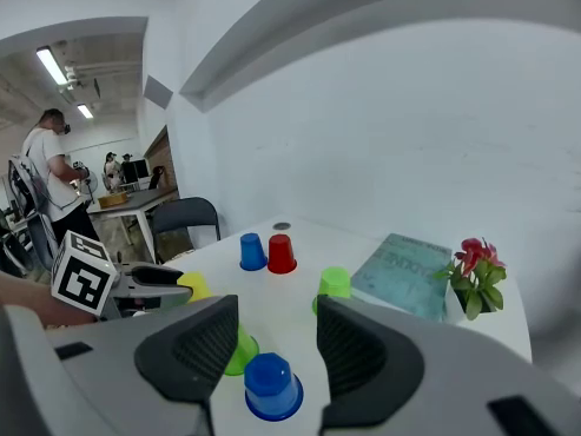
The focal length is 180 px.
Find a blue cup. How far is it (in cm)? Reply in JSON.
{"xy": [252, 255], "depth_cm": 41.8}
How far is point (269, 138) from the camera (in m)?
0.699
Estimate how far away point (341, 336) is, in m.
0.080
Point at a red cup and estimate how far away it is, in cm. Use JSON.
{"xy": [281, 263], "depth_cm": 40.1}
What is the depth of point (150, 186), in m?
2.750
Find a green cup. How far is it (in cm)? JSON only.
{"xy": [336, 279], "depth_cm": 26.4}
